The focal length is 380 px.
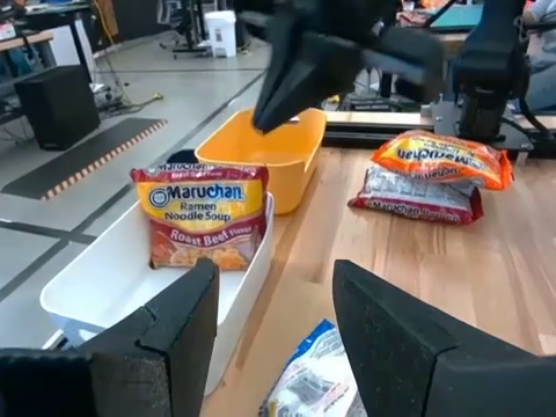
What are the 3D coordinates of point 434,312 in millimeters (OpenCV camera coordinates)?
(30, 20, 76)

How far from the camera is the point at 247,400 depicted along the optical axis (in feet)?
0.912

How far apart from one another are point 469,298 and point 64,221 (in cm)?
230.7

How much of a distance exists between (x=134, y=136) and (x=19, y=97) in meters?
0.990

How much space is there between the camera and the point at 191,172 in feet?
1.180

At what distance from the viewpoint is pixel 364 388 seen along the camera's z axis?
0.281 ft

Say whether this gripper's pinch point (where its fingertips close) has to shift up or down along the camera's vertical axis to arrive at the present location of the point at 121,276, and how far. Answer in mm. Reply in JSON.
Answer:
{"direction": "down", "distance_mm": 47}

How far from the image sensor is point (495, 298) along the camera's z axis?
35.8 centimetres

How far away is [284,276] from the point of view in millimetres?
392

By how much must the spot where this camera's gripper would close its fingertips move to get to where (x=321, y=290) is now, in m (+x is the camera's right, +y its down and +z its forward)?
(0.041, 0.060, 0.263)

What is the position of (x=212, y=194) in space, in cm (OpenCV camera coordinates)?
(-6.3, -1.4, 35.7)

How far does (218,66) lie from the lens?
531.0 cm

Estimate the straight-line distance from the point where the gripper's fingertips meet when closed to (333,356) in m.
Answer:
0.190

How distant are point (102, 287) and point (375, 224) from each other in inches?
12.31

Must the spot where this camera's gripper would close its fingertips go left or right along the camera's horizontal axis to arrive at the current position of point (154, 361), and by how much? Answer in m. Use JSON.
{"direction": "left", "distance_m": 0.018}

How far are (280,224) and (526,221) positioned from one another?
0.284m

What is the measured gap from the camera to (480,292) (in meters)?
0.364

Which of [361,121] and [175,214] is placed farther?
[361,121]

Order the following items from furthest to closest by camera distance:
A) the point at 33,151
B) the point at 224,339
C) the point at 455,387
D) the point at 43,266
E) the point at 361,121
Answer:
the point at 33,151 → the point at 43,266 → the point at 361,121 → the point at 224,339 → the point at 455,387

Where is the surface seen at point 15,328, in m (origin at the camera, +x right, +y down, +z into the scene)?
(-1.087, 0.497, 1.452)

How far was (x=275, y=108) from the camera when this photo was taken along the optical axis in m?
0.275

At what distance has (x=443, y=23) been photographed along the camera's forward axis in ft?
5.508

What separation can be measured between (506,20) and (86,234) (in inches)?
82.20

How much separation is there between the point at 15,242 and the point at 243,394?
2226 mm

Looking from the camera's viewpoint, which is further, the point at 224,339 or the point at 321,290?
the point at 321,290

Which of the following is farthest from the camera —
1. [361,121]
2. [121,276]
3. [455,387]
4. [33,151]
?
[33,151]

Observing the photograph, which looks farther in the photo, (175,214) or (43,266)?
(43,266)
